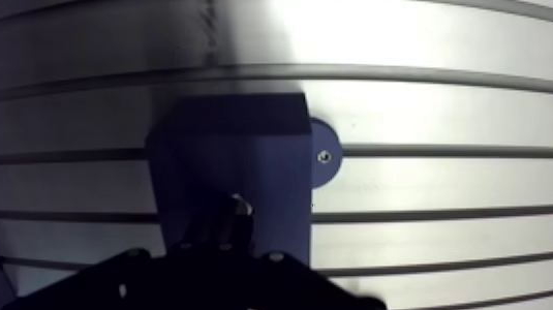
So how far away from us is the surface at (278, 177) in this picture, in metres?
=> 0.175 m
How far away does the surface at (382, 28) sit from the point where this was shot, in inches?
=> 8.4 in
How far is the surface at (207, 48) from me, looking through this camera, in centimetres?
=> 22.1 cm
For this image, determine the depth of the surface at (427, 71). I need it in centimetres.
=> 22.9 cm
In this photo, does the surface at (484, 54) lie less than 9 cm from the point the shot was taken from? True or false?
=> False
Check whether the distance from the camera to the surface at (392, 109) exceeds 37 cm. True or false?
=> False
